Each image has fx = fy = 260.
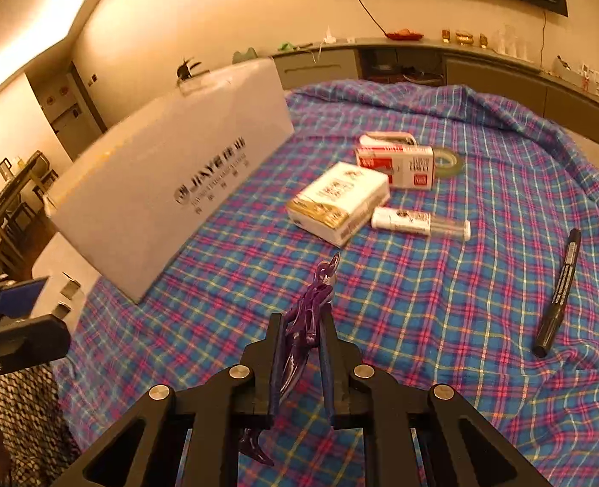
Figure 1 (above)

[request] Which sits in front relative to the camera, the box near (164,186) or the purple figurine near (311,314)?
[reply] the purple figurine
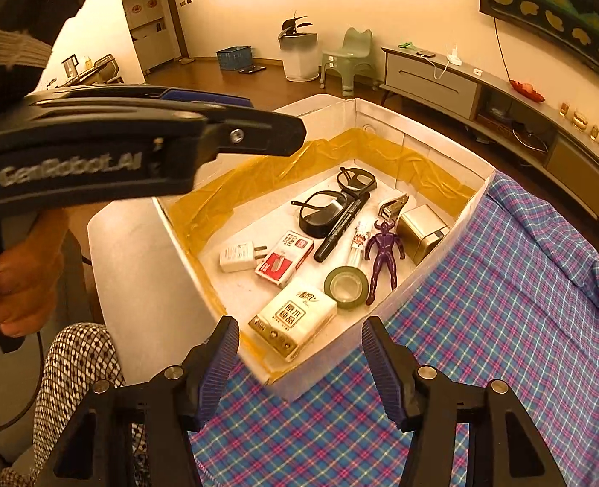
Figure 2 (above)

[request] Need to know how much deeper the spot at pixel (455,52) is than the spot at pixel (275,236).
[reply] 73.4 centimetres
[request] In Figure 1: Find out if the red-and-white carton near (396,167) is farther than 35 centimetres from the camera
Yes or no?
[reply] no
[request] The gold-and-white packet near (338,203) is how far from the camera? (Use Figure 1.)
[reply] 19.5 centimetres
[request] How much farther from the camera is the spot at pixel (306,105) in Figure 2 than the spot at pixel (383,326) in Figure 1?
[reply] 45.3 centimetres
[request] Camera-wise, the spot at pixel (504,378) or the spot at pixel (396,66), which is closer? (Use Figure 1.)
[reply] the spot at pixel (504,378)
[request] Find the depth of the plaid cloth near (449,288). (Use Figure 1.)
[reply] 15.3 centimetres
